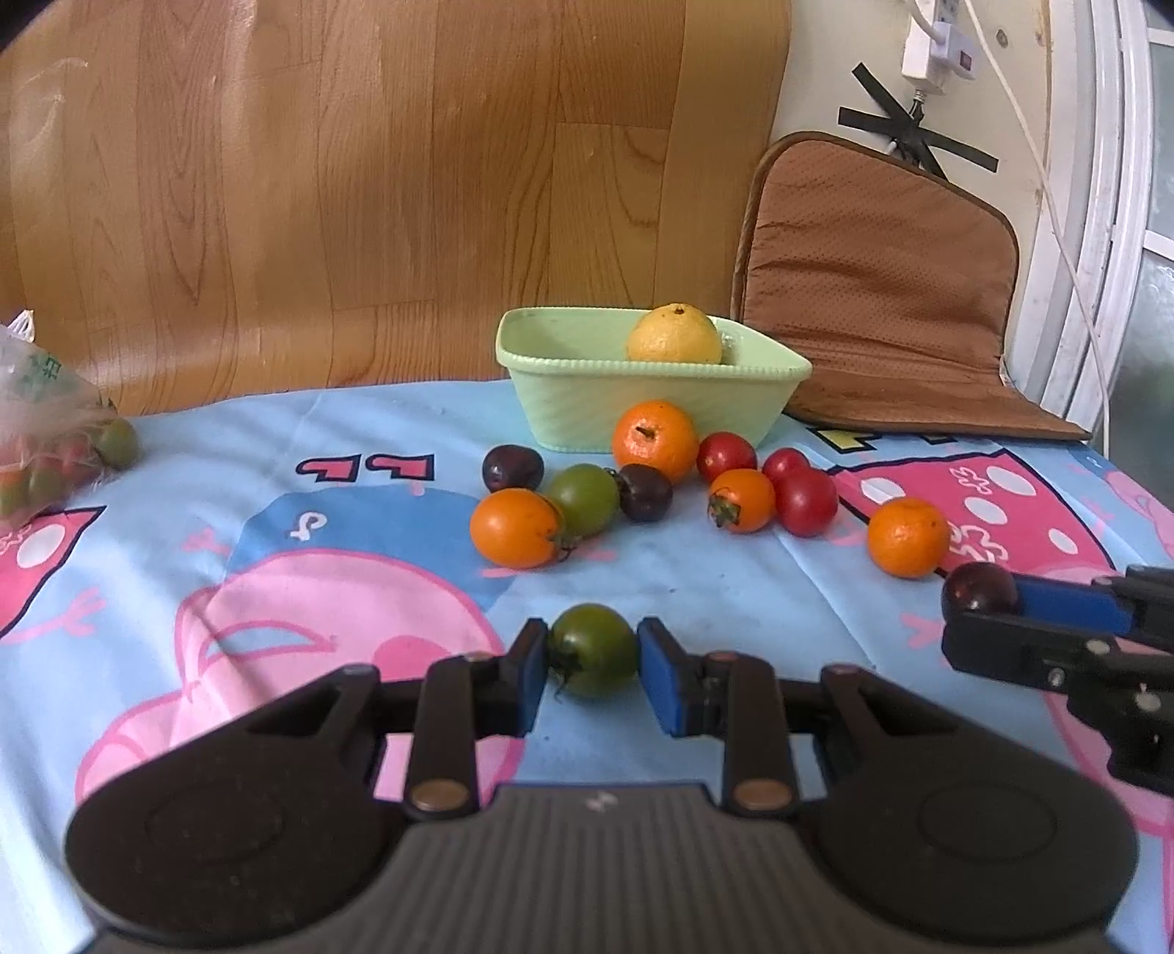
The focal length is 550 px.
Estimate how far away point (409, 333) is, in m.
0.401
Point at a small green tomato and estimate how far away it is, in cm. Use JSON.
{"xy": [593, 649], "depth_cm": 14.0}
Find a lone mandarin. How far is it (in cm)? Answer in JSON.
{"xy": [908, 537], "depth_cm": 19.6}
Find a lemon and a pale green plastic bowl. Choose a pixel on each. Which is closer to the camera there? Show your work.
Lemon: pixel (675, 334), depth ≈ 34.6 cm
Pale green plastic bowl: pixel (580, 410), depth ≈ 26.6 cm
Depths: 26.6 < 34.6
Answer: pale green plastic bowl
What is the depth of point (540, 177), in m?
0.355
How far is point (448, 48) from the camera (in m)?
0.273
